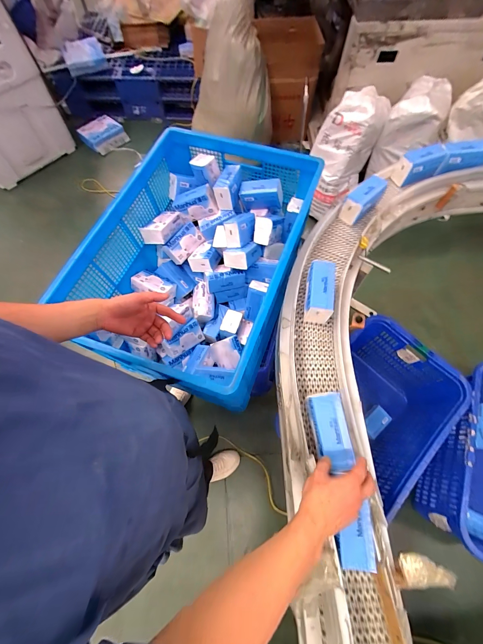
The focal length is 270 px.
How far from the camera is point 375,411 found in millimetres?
1290

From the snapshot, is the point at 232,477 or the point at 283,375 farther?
the point at 232,477

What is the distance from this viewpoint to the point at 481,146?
2.844ft

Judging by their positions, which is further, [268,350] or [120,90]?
[120,90]

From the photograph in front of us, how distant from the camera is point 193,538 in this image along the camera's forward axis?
1112mm

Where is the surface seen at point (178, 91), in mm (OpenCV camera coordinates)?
(-491, -1787, 2084)

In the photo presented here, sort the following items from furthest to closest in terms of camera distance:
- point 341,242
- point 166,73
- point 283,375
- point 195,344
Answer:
point 166,73 > point 195,344 > point 341,242 > point 283,375

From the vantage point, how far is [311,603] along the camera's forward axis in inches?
17.32

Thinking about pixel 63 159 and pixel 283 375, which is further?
pixel 63 159

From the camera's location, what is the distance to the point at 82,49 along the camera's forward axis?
6.294 feet

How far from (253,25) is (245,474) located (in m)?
2.46

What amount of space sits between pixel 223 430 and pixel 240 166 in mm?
1125

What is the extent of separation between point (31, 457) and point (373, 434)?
139.7cm

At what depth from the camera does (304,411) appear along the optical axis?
620 mm

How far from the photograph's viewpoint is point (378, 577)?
481mm

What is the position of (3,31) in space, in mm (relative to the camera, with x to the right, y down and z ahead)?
(-1327, -1620, 1500)

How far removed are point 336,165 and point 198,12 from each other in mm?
1227

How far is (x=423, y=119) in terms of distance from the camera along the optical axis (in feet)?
4.45

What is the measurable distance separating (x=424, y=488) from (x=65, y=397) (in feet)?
4.57

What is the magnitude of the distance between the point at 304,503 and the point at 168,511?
7.84 inches

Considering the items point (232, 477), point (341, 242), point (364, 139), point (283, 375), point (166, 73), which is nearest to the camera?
point (283, 375)

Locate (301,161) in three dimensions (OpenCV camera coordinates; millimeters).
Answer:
(192, -513, 859)

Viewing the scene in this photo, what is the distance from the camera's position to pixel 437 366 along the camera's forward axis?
1.12 metres
